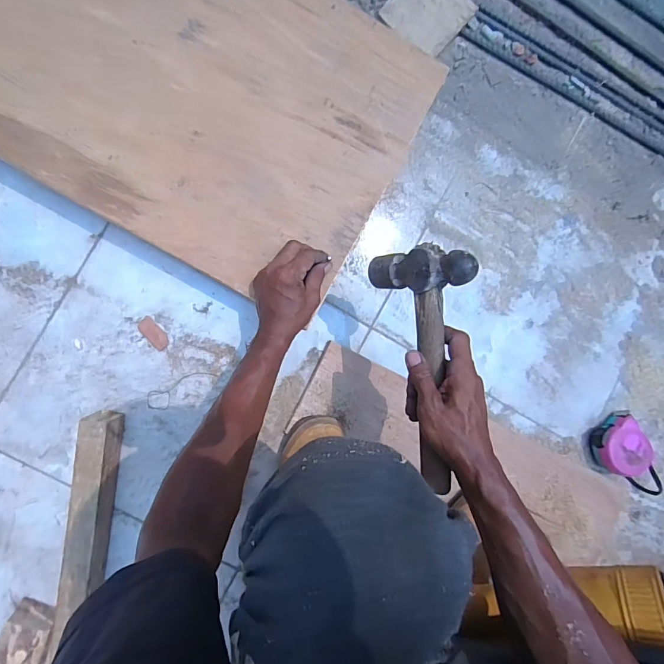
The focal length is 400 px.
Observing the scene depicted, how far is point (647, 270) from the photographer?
0.69 meters

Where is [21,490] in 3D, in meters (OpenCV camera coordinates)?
(-0.427, 0.217, 0.534)

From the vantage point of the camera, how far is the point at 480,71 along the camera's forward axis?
2.088ft

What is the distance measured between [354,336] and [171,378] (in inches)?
10.76

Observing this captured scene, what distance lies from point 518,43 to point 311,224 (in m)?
0.47

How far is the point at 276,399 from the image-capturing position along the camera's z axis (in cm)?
59.1

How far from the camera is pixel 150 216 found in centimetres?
48.9

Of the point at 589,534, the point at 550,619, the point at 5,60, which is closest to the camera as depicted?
the point at 550,619

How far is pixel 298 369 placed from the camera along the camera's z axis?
593 millimetres

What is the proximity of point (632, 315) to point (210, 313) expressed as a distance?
2.210 ft

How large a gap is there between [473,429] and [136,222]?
0.45 m

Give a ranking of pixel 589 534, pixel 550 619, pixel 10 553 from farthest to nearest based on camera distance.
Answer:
pixel 589 534
pixel 10 553
pixel 550 619

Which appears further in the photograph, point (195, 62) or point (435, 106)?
point (435, 106)

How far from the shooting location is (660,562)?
2.273ft

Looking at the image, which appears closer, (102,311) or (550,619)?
(550,619)

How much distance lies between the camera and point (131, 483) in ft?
1.82

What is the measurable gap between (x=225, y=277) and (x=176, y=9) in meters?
0.34

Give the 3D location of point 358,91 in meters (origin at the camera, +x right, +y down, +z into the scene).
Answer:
(0.034, -0.320, 0.532)

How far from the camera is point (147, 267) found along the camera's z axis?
21.84 inches

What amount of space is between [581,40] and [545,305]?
0.43 metres

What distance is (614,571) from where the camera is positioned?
17.44 inches

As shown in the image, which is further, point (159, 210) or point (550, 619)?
point (159, 210)

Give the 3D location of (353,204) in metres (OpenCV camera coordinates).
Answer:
(0.028, -0.169, 0.533)
